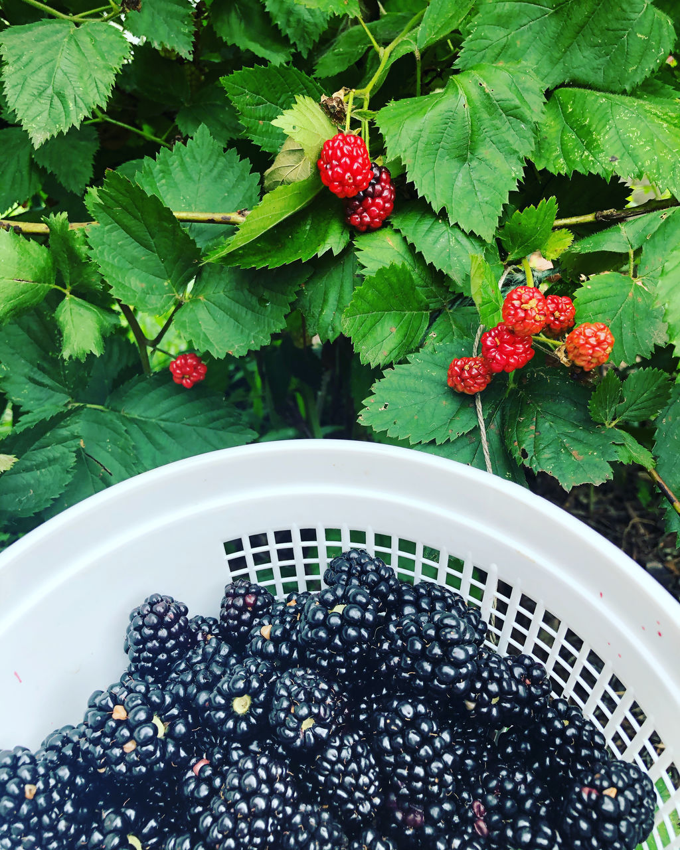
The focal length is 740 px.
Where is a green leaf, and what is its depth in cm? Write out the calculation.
Position in the image: (467, 142)
Edges: (429, 202), (514, 70)
Span in the image = sqrt((514 - 429)^2 + (202 - 70)^2) = 157 px
True span: about 5.0 cm
Distance = focal length * true span / span in the image = 740 * 5.0 / 157 = 23.6 cm
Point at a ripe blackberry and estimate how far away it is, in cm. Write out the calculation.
Position in the image: (346, 780)
Edges: (337, 734), (356, 831)
Span in the image = sqrt((356 - 337)^2 + (831 - 734)^2) = 99 px
True span: about 2.9 cm
Distance = focal length * true span / span in the image = 740 * 2.9 / 99 = 21.7 cm
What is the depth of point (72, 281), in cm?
26.1
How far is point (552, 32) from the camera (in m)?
0.248
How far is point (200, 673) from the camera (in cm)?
23.7
